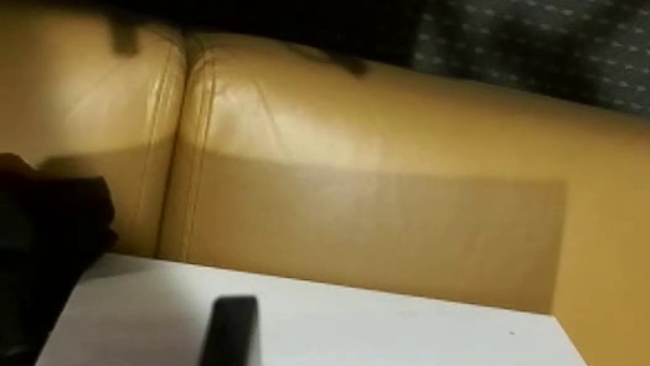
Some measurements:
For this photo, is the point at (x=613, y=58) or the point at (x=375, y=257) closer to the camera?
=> The point at (x=375, y=257).
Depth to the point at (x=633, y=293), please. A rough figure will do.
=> Approx. 88 cm.
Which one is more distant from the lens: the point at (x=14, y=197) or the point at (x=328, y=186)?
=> The point at (x=328, y=186).
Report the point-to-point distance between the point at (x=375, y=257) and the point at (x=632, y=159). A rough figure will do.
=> Approx. 27 cm.
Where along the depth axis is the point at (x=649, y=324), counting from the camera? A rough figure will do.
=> Approx. 90 cm.
